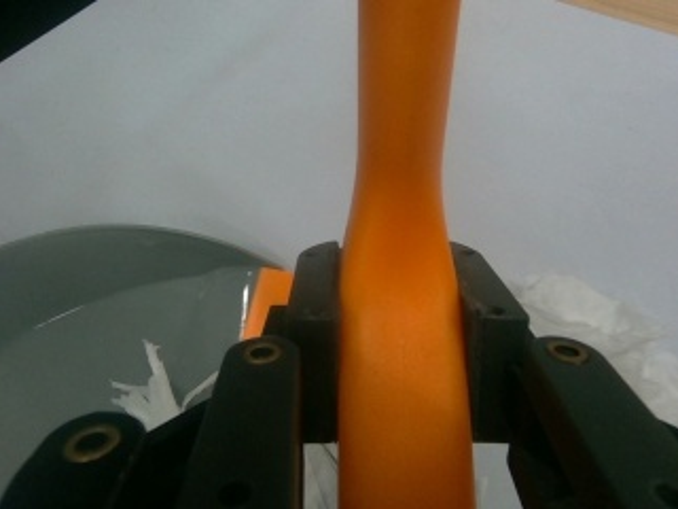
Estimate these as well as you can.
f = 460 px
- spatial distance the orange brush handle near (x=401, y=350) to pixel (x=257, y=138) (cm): 18.5
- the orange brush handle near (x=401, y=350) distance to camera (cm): 7.6
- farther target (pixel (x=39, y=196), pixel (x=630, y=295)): pixel (x=39, y=196)
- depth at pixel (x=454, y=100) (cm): 23.0
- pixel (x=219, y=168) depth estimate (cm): 23.1
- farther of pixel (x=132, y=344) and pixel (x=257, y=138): pixel (x=257, y=138)
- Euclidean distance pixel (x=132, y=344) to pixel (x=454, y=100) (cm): 18.7
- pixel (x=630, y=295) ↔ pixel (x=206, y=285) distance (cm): 16.7
